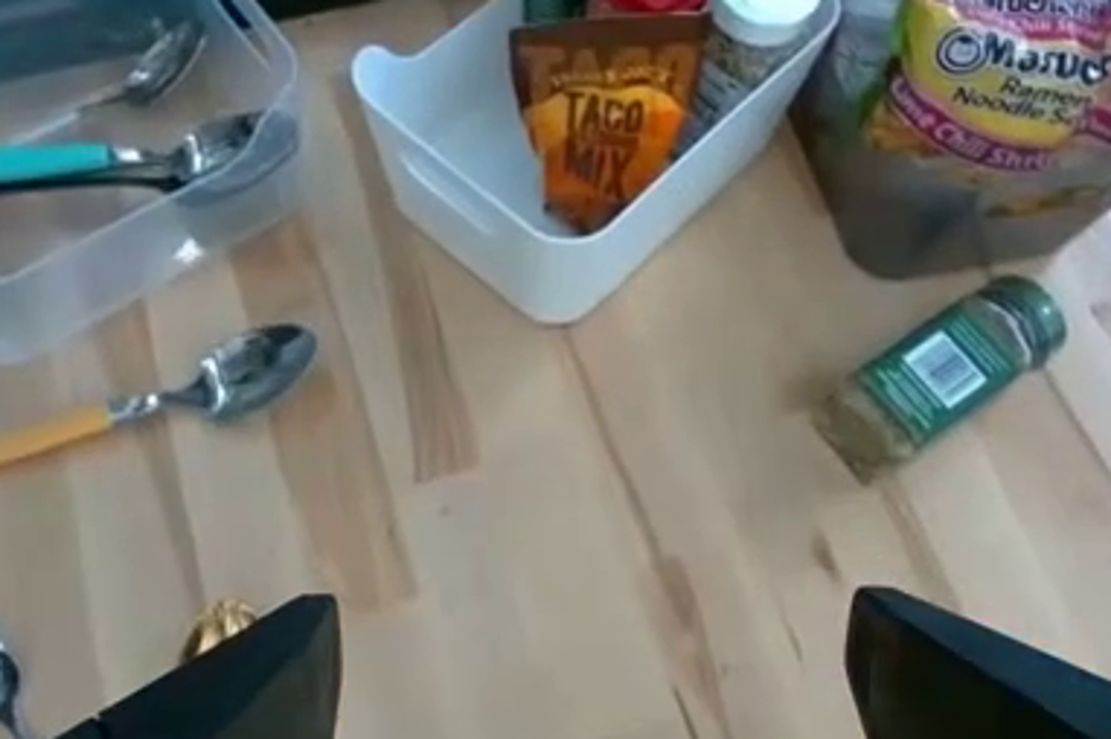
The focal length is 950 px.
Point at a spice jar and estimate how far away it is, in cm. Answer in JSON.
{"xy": [993, 333], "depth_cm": 40.6}
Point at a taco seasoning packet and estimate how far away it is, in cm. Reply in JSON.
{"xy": [606, 68], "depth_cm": 37.3}
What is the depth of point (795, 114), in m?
0.487
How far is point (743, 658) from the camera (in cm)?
39.5
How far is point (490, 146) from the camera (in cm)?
48.1
